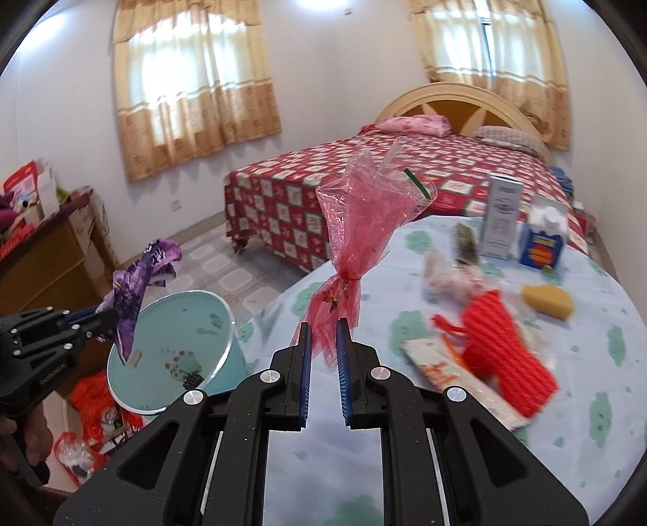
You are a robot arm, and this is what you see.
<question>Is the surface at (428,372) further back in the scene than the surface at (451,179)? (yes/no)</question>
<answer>No.</answer>
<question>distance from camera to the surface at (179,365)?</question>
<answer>About 40.5 cm.</answer>
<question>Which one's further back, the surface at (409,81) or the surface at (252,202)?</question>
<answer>The surface at (409,81).</answer>
